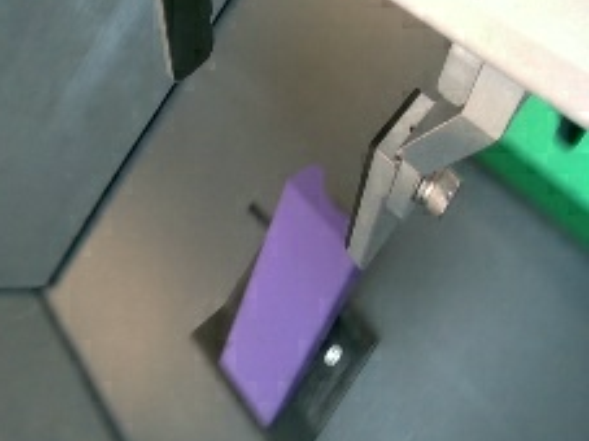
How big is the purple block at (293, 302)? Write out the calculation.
Physical span ≈ 15.2 cm
Endpoints: (253, 410), (331, 203)
Span in pixels = √((331 - 253)² + (410 - 203)²) = 221 px
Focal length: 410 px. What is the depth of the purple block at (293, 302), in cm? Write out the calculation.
Distance from the camera = focal length · physical span / span in pixels = 410 · 15.2 / 221 = 28.2 cm
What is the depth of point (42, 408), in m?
0.396
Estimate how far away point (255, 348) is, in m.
0.312
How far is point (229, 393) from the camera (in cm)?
33.8
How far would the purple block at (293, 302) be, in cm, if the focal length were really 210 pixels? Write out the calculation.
Distance from the camera = focal length · physical span / span in pixels = 210 · 15.2 / 221 = 14.4 cm
